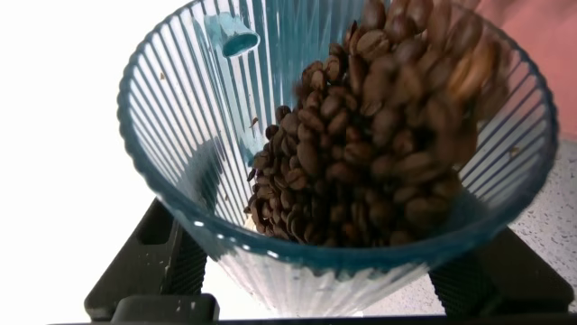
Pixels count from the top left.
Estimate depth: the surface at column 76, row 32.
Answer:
30.8cm
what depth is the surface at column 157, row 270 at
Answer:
7.0cm
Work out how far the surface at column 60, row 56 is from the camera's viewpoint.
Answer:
31.1cm
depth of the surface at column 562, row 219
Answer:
16.3cm
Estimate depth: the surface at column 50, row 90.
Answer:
31.7cm
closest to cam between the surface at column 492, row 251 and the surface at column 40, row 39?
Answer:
The surface at column 492, row 251
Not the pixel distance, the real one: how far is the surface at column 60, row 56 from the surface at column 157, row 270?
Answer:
34.8cm
